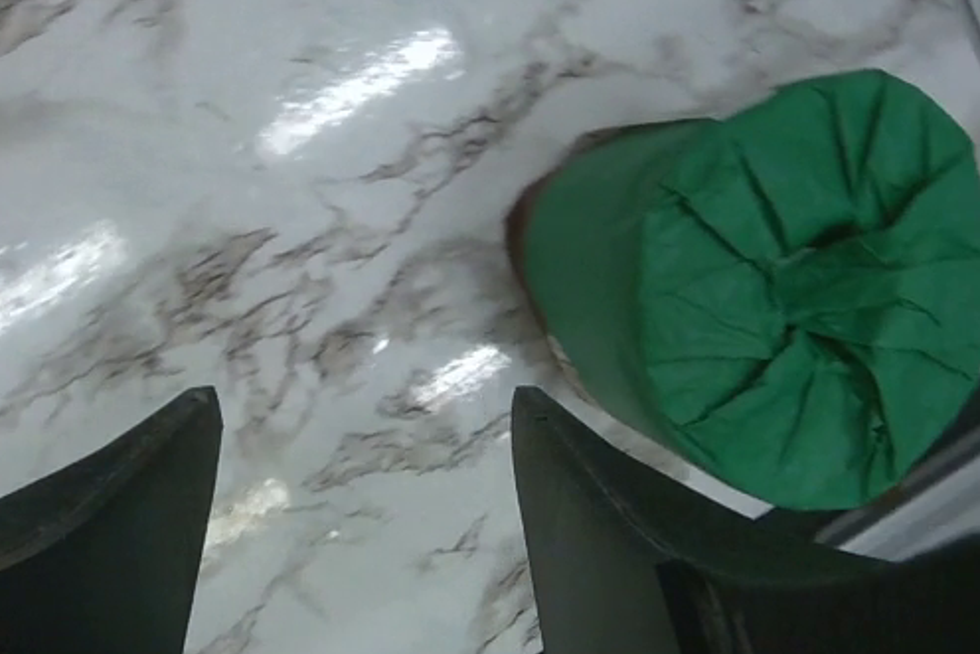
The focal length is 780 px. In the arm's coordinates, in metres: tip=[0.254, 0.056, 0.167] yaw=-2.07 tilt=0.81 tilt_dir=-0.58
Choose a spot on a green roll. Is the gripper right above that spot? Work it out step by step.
Green roll: pixel (765, 283)
Where the gripper would land: (342, 336)
Error right in the image ≈ 0.108 m
Error up in the image ≈ 0.023 m
Image right, in the arm's axes = (cos(yaw), sin(yaw)) = (cos(-2.07), sin(-2.07)) = (-0.479, -0.878)
Image up, in the arm's axes = (-sin(yaw), cos(yaw)) = (0.878, -0.479)
Move = error right · image right + error up · image up = 0.108 · (-0.479, -0.878) + 0.023 · (0.878, -0.479) = (-0.032, -0.106) m
New position = tip + move = (0.254, 0.056) + (-0.032, -0.106) = (0.222, -0.050) m
Length of the move = √((-0.032)² + (-0.106)²) = 0.111 m
Lined up (within 0.02 m)? 0.111 ≥ 0.02, so no
